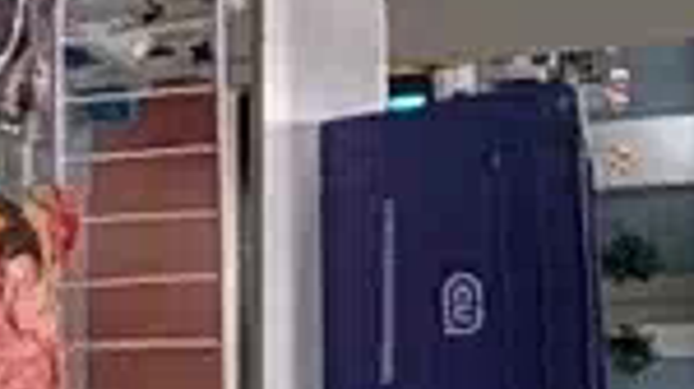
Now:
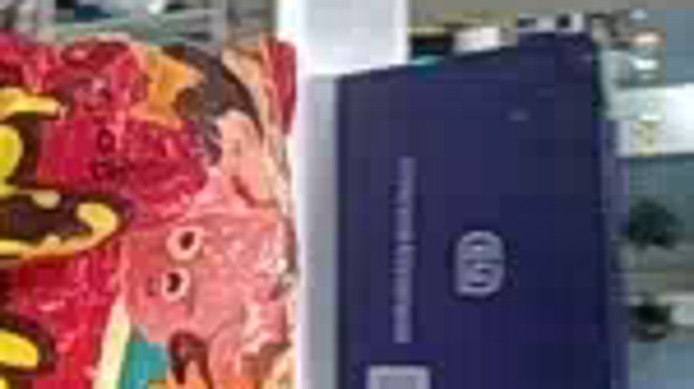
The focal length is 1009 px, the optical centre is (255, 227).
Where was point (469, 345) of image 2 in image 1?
[453, 384]
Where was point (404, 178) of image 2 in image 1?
[387, 219]
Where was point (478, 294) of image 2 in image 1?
[462, 334]
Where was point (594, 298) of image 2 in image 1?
[574, 338]
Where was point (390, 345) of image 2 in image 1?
[376, 384]
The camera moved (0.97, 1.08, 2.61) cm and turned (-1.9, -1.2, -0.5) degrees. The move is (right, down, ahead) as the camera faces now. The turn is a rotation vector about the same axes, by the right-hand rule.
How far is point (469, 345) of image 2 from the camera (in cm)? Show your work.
In image 1: (453, 384)
Lens distortion: small
Without the rotation = (453, 384) rotated by (1.9, 1.2, 0.5) degrees = (473, 352)
Shift in y = 352 - 345 = 7 px, too small to triangulate
Depth ≈ 115.2 cm
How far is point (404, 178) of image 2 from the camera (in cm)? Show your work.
In image 1: (387, 219)
Lens distortion: small
Without the rotation = (387, 219) rotated by (1.9, 1.2, 0.5) degrees = (409, 187)
Shift in y = 187 - 178 = 9 px, too small to triangulate
Depth ≈ 122.3 cm
